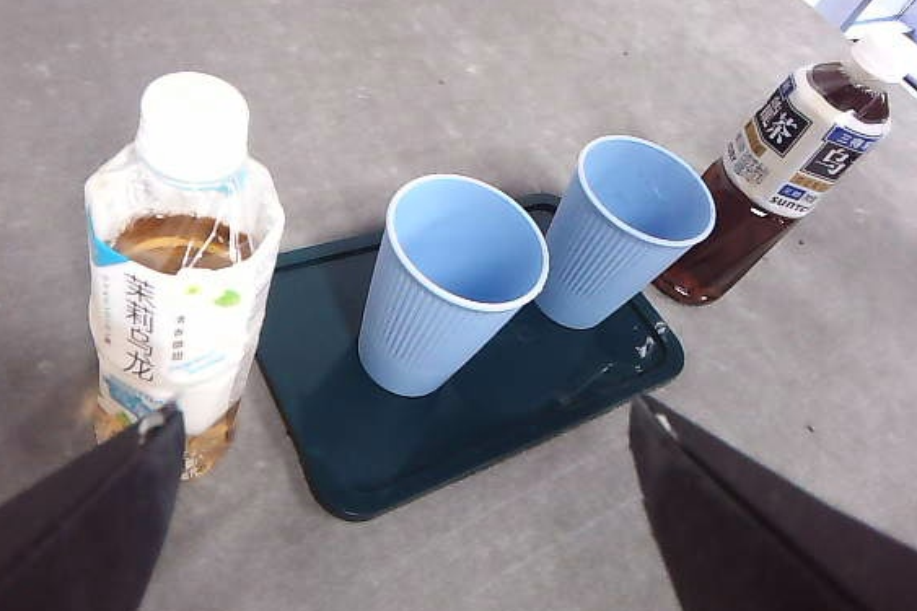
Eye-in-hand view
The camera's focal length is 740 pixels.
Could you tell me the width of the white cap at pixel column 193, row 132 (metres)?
0.031 metres
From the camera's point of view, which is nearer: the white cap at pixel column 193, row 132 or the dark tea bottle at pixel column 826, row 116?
The white cap
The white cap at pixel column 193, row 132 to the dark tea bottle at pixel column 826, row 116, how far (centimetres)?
37.6 centimetres
